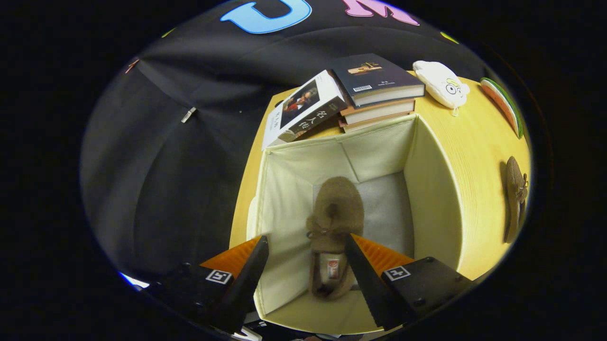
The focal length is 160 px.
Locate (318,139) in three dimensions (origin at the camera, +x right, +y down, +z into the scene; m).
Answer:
(0.012, -0.050, 0.179)

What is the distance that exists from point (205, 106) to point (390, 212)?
0.99 metres

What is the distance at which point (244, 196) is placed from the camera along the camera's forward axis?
1.522ft

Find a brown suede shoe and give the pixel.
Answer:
[334,222]

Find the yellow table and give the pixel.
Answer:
[478,151]

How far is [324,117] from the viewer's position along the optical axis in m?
0.32

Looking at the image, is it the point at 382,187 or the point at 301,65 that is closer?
the point at 382,187

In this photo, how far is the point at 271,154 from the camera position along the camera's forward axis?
0.674ft

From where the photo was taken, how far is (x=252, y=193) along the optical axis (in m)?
0.45

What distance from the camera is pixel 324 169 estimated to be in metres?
0.25

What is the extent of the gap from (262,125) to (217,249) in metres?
0.81

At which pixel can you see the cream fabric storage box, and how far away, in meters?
(434, 189), 0.124 meters

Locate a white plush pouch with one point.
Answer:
(444, 84)

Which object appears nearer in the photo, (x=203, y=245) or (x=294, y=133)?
(x=294, y=133)

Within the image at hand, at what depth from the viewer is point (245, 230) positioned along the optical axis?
0.40 m

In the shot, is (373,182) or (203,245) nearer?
(373,182)

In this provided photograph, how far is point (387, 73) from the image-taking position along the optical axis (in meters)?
0.24

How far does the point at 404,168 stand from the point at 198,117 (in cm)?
100.9

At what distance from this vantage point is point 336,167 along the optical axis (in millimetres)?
241

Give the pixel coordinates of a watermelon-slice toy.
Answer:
[503,104]

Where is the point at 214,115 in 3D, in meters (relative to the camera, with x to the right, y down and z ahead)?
(-0.547, -0.406, 0.723)

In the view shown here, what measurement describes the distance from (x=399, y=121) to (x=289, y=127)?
0.898ft
